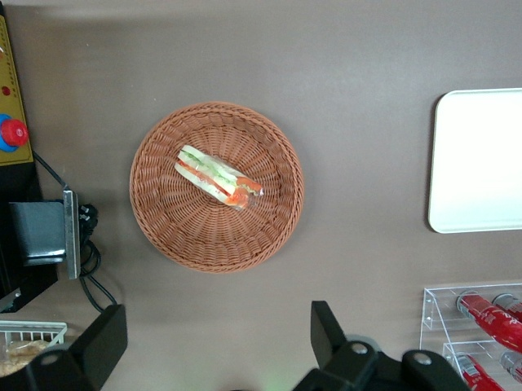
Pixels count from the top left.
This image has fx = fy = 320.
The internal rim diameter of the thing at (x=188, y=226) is 0.275 m.
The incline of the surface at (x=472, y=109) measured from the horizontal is 1°.
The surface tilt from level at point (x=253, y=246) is 47°.
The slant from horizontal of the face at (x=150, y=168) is 44°.
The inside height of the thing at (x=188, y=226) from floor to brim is 0.046 m.
